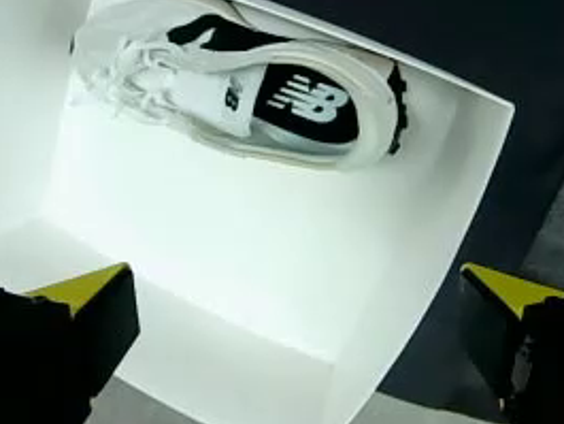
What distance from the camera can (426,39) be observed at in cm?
33.3

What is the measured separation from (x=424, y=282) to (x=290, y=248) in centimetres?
16.7

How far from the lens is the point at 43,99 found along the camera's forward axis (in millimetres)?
396

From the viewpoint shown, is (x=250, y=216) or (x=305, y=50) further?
(x=250, y=216)

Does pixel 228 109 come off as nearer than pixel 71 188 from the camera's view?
Yes

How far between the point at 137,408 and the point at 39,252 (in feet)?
5.157

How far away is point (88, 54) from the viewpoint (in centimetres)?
34.2

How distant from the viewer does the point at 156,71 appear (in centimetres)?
31.1

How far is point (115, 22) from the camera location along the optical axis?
33.5cm

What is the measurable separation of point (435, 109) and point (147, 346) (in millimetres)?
325

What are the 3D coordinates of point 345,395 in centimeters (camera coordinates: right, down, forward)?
(4.9, 15.1, 34.3)

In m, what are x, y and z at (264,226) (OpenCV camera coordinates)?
(-0.016, 0.014, 0.416)

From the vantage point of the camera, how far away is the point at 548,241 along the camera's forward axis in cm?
36.3

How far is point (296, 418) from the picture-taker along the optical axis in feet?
1.222

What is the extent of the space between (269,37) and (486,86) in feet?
0.601

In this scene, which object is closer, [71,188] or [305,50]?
[305,50]

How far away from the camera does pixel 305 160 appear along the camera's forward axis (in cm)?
30.2

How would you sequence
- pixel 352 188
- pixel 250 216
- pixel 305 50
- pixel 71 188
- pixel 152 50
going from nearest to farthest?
1. pixel 305 50
2. pixel 152 50
3. pixel 352 188
4. pixel 250 216
5. pixel 71 188

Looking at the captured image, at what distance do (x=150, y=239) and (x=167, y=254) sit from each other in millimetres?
23

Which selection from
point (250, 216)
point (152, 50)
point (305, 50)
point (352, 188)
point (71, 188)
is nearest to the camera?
point (305, 50)

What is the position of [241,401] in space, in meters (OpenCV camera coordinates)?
(-0.036, 0.169, 0.372)

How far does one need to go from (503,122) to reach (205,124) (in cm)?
20.1

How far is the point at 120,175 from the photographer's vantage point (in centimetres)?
43.9
